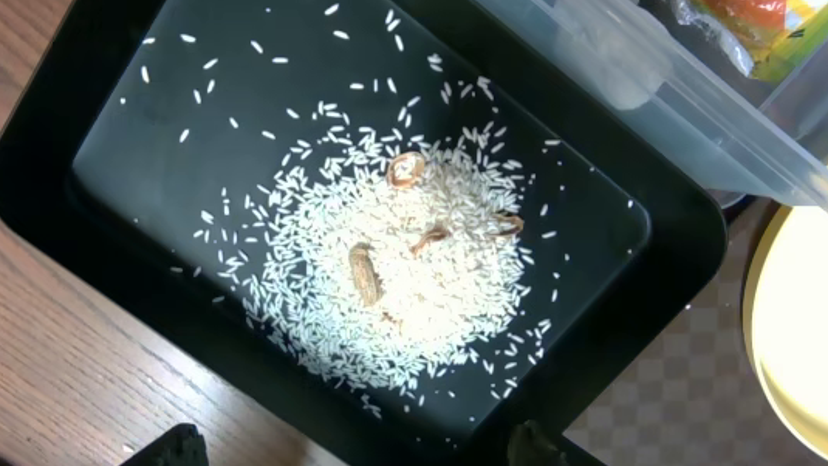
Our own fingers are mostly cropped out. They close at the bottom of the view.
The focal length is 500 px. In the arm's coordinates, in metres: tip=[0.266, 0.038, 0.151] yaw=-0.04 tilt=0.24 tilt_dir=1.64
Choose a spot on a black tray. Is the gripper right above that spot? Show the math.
Black tray: pixel (99, 188)
Spot straight below the gripper: (360, 275)
Error right in the image ≈ -0.131 m
Error up in the image ≈ 0.041 m
Image right, in the arm's axes = (cos(yaw), sin(yaw)) = (cos(-0.04), sin(-0.04)) = (0.999, -0.040)
Image up, in the arm's axes = (-sin(yaw), cos(yaw)) = (0.040, 0.999)
Move = error right × image right + error up × image up = -0.131 × (0.999, -0.040) + 0.041 × (0.040, 0.999) = (-0.129, 0.046) m
Goal = tip + move = (0.266, 0.038) + (-0.129, 0.046) = (0.137, 0.084) m
Length of the move = √((-0.129)² + 0.046²) = 0.137 m
Lined up (within 0.02 m)? 0.137 ≥ 0.02, so no
